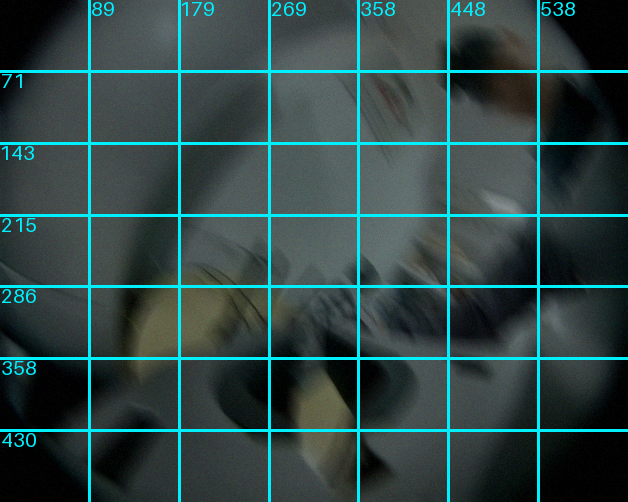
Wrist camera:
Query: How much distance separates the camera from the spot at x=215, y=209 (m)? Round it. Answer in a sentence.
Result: From where the picture was taken, the spot at x=215, y=209 is about 0.43m away.
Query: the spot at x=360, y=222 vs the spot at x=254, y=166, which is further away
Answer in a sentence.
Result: Between the spot at x=360, y=222 and the spot at x=254, y=166, the greater distance from the camera belongs to the spot at x=360, y=222.
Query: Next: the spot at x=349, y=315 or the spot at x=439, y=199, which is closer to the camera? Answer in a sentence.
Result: The spot at x=349, y=315 and the spot at x=439, y=199 differ in depth, and the closer of them is the spot at x=349, y=315.
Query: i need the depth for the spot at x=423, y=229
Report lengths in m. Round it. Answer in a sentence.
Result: The estimated depth of the spot at x=423, y=229 from the camera is 2.15m.
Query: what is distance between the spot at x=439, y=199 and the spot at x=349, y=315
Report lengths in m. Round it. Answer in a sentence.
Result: From the spot at x=439, y=199 to the spot at x=349, y=315 it is 3.05m.
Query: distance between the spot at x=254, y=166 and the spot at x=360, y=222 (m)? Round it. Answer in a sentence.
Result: The actual distance between the spot at x=254, y=166 and the spot at x=360, y=222 is close to 0.63m.
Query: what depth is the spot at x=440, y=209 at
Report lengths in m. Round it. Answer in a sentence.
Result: From the look of it, the spot at x=440, y=209 is 2.36m from the camera.
